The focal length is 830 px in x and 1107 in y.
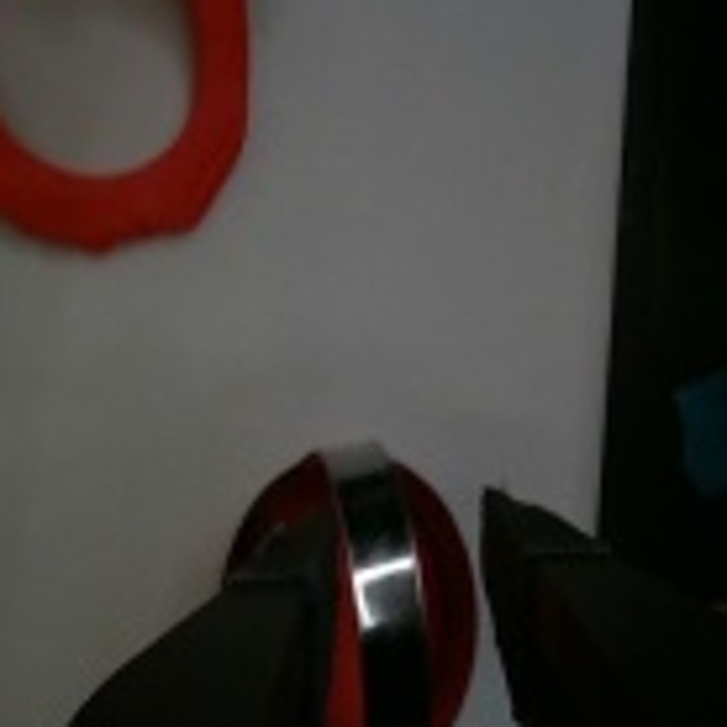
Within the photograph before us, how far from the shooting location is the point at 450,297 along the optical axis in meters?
0.207

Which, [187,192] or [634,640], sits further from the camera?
[187,192]

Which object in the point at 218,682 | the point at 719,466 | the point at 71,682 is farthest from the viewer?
the point at 719,466

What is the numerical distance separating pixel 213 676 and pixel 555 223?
153 mm

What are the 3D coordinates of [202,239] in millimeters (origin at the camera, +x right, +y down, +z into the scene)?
(-38, -22, 199)

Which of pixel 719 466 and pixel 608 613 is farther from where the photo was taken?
pixel 719 466

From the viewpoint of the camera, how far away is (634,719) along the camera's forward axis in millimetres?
80

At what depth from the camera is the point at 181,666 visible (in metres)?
0.089

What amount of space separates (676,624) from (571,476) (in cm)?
11.4

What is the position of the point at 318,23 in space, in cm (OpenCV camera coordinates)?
(-1.1, -6.4, 21.4)

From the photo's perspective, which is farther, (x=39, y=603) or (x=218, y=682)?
(x=39, y=603)

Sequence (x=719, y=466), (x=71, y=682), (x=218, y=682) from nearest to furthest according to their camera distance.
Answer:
1. (x=218, y=682)
2. (x=71, y=682)
3. (x=719, y=466)

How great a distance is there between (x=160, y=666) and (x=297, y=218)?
0.413 feet

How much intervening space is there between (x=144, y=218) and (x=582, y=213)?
11.0 centimetres

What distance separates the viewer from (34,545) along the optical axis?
0.595 feet

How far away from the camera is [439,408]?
0.663ft

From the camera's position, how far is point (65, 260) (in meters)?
0.193

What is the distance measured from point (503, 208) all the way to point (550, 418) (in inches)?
1.66

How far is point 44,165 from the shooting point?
7.46 inches

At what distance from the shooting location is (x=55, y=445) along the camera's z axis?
18.6 cm

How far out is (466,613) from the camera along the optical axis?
0.167 metres

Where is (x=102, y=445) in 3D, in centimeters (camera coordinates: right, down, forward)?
(-5.9, 1.4, 18.7)
